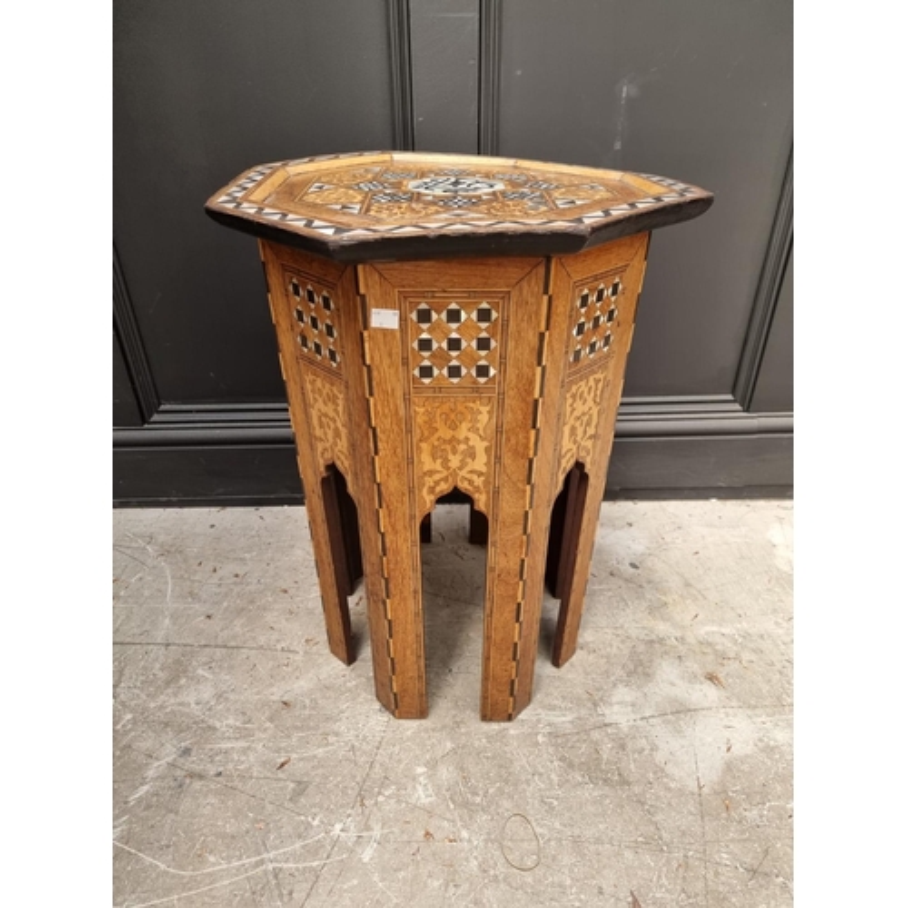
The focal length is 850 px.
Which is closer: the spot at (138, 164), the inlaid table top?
the inlaid table top
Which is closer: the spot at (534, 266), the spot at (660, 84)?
the spot at (534, 266)
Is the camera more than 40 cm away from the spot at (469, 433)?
yep
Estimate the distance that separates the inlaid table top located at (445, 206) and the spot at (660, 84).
approx. 44.6 cm
